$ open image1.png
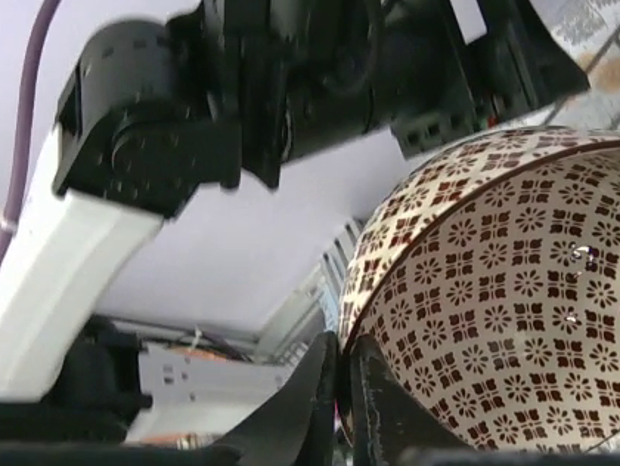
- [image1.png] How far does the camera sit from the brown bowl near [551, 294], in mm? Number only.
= 189
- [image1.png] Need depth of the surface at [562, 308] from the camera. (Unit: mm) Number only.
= 187
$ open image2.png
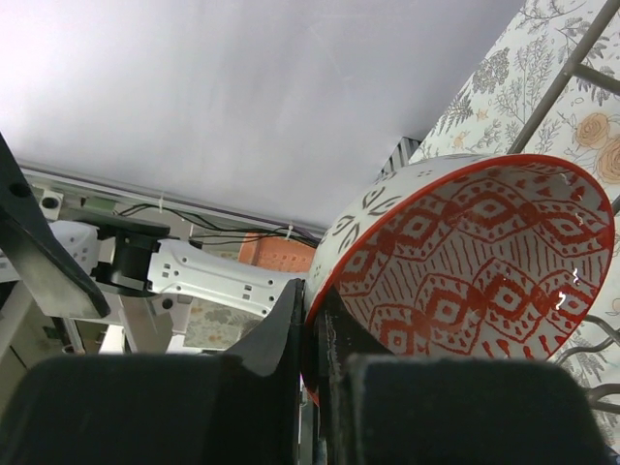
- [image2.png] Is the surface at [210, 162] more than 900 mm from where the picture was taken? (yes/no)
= no
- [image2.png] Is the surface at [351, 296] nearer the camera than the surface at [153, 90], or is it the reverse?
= surface at [351, 296]
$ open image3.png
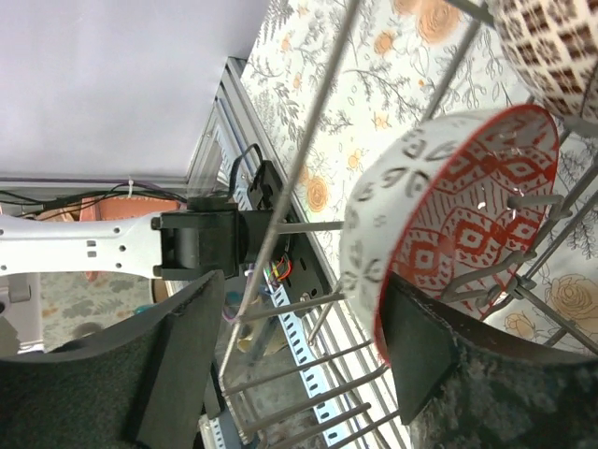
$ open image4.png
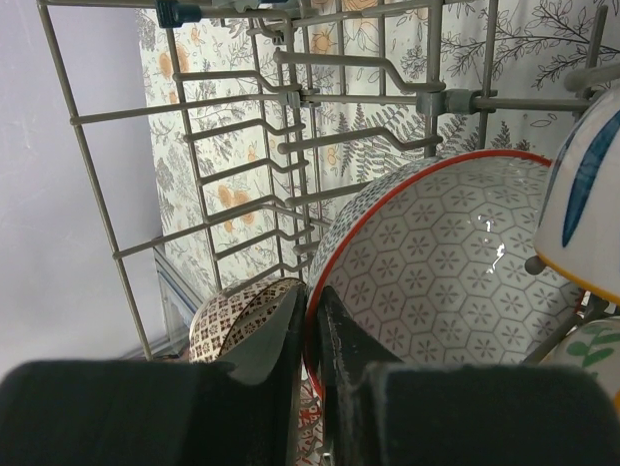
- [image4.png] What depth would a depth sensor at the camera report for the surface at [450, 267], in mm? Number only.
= 180
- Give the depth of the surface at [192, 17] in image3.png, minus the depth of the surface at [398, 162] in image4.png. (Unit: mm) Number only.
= 231
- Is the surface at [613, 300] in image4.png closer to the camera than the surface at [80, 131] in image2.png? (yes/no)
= yes
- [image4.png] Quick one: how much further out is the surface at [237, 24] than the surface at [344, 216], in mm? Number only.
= 211
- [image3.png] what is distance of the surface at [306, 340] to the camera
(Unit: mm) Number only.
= 429
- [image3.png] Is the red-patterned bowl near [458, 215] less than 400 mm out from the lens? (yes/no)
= yes
